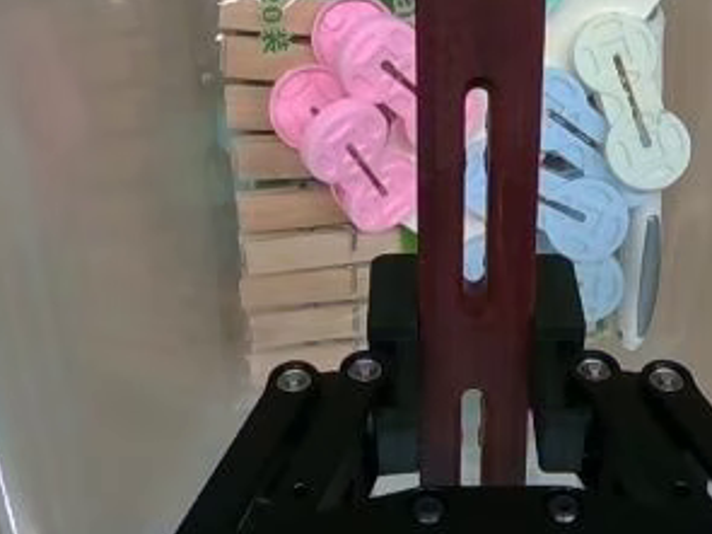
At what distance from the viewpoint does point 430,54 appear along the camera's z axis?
145 millimetres

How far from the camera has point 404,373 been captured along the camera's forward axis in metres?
0.160

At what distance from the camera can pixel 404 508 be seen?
125 millimetres

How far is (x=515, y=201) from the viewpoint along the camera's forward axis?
6.03 inches

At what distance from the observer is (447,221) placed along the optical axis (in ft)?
0.506

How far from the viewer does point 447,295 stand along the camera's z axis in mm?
159

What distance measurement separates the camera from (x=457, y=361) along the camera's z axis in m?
0.163

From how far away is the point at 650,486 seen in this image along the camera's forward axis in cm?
13.8

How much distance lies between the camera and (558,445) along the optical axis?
157 millimetres
